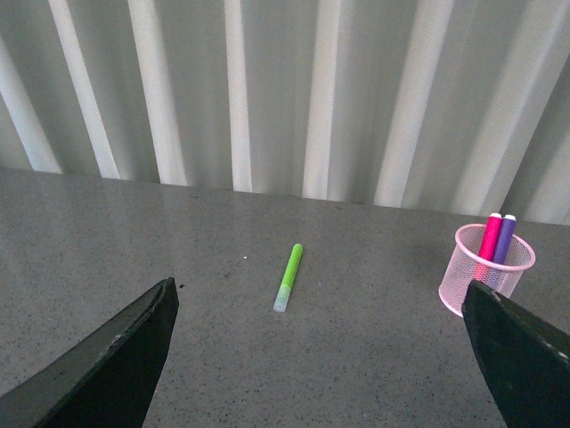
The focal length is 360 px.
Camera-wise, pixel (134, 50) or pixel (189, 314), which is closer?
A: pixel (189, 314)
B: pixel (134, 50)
A
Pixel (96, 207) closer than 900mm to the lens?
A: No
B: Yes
B
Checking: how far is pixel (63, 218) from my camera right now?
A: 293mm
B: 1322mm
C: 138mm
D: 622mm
D
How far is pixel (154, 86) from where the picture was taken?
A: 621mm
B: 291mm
A
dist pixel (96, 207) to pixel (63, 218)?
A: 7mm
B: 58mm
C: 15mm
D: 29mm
B
